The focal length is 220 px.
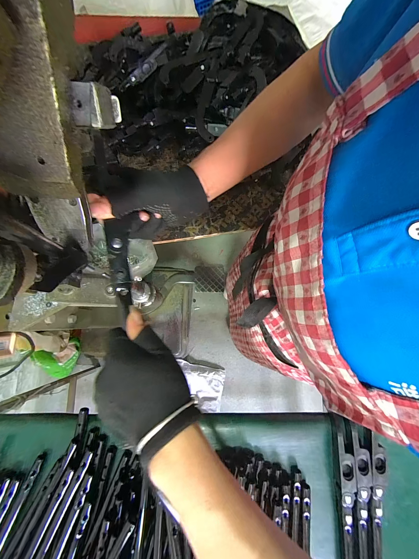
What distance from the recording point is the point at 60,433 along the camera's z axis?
42.1 centimetres

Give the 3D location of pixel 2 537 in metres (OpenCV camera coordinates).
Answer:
(-0.350, 0.436, 0.375)

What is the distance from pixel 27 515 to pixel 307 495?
19.01 inches

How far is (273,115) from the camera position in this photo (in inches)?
10.12

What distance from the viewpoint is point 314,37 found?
463 millimetres

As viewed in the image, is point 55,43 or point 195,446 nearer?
point 55,43

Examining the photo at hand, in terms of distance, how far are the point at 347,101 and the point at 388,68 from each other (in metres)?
0.023

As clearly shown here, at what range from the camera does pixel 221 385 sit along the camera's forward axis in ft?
3.682

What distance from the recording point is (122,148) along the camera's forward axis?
22.28 inches

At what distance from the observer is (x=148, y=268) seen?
0.459 m

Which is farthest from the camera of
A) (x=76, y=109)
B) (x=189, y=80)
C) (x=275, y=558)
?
(x=189, y=80)

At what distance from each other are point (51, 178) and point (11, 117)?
32mm

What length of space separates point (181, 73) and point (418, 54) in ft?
1.792

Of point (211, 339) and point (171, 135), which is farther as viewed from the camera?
point (211, 339)

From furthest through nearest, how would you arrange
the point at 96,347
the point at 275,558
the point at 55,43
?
the point at 96,347 → the point at 275,558 → the point at 55,43

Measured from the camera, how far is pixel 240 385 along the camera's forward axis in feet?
3.767

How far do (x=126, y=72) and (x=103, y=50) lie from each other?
0.229 ft

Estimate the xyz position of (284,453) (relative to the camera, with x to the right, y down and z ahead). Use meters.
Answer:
(0.138, 0.320, 0.407)

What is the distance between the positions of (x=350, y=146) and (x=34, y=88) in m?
0.181

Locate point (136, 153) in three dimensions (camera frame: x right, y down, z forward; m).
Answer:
(-0.188, -0.326, 0.572)

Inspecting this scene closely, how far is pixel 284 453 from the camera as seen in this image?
0.408 metres

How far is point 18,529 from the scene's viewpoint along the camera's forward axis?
377mm

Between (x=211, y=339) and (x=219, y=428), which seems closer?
(x=219, y=428)
